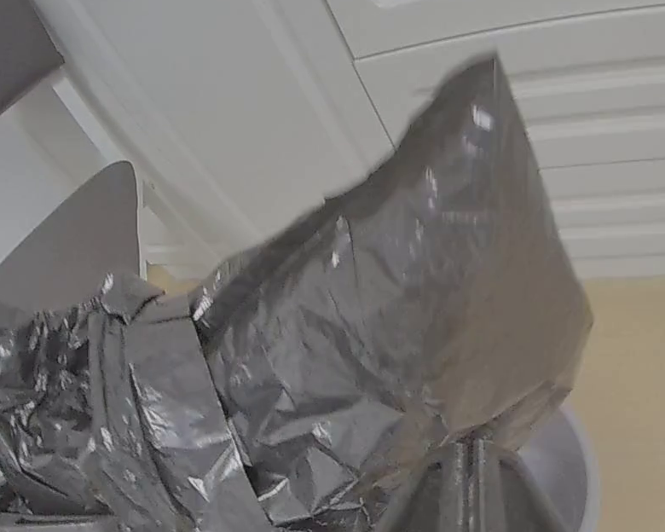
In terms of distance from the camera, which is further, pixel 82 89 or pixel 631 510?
pixel 82 89

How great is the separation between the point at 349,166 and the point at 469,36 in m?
0.256

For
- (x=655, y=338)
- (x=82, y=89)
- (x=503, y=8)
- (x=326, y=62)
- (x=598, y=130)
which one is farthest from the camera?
(x=82, y=89)

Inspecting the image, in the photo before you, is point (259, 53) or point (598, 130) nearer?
point (598, 130)

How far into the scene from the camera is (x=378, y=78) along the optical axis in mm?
452

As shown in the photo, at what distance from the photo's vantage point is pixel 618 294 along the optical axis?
58.4 cm

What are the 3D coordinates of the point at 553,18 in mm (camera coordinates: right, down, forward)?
(189, -224, 324)

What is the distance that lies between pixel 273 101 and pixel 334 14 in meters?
0.158

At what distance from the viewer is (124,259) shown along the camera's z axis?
1.479 ft

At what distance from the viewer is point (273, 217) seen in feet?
2.521

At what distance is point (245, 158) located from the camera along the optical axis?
0.655 metres

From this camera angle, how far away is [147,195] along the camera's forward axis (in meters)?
0.726

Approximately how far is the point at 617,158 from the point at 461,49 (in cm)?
21.8

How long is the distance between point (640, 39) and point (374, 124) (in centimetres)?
30.9

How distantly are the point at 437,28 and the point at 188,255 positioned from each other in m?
0.787

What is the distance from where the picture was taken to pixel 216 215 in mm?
826

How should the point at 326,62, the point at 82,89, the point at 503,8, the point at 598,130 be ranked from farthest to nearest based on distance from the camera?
the point at 82,89, the point at 326,62, the point at 598,130, the point at 503,8

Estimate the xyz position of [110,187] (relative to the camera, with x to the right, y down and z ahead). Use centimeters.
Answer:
(-30.9, -9.9, 59.8)

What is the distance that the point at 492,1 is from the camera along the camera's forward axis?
0.334 meters

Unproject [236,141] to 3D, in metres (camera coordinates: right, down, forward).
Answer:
(-0.141, -0.172, 0.630)

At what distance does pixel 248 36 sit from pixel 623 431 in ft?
2.206

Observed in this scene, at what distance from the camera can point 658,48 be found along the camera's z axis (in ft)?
0.967

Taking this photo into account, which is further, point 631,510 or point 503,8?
point 631,510
